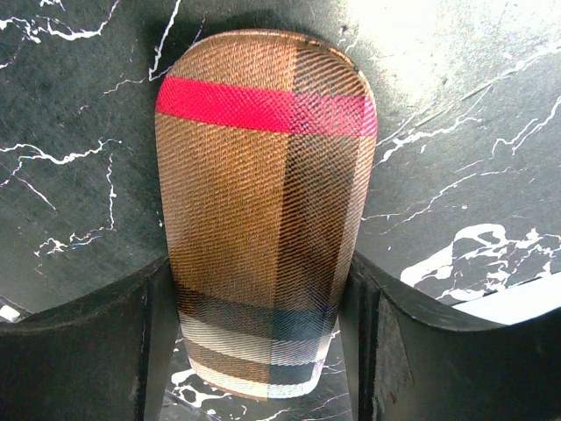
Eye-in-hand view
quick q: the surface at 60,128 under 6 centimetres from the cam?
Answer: no
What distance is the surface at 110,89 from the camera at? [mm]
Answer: 111 millimetres
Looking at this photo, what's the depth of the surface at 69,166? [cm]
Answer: 12.8 centimetres
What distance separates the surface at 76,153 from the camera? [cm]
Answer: 12.5 centimetres
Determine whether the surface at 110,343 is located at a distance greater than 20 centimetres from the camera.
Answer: no
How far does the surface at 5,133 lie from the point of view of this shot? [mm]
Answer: 121 millimetres
